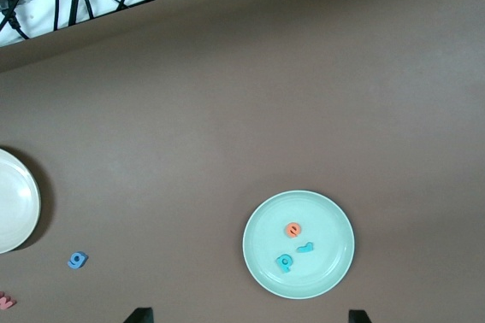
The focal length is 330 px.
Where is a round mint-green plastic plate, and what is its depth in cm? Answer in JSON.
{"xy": [316, 270], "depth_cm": 61.2}
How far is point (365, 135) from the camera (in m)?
0.59
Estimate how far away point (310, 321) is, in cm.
62.6
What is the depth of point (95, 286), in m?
0.63
